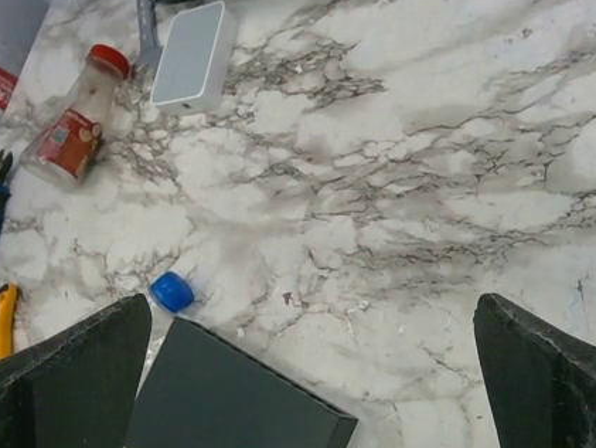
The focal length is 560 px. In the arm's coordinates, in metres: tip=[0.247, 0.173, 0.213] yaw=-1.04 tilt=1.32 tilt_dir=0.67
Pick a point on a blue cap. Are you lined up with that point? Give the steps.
Blue cap: at (172, 289)
Where the gripper would land if lowered straight down: (498, 397)
Gap right in the image ≈ -0.227 m
Gap up in the image ≈ 0.095 m
Image right, in the arm's axes = (cos(yaw), sin(yaw)) = (cos(-1.04), sin(-1.04)) = (0.506, -0.862)
Image up, in the arm's axes = (-sin(yaw), cos(yaw)) = (0.862, 0.506)
Move = gap right · image right + gap up · image up = -0.227 · (0.506, -0.862) + 0.095 · (0.862, 0.506) = (-0.033, 0.244) m
Goal = tip + move = (0.247, 0.173) + (-0.033, 0.244) = (0.214, 0.417) m
Length of the move = √((-0.033)² + 0.244²) = 0.246 m
Lined up (within 0.02 m)? 0.246 ≥ 0.02, so no
